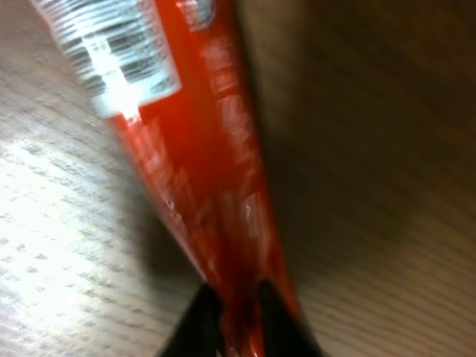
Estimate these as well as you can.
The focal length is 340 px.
Nudging the barcode at pixel 108,31 so it sits nearer the image's vertical centre line means moving it which way, left or right? right
Does a rightward nudge carry the slim red packet at pixel 151,50 toward the centre or away from the centre of the image? toward the centre
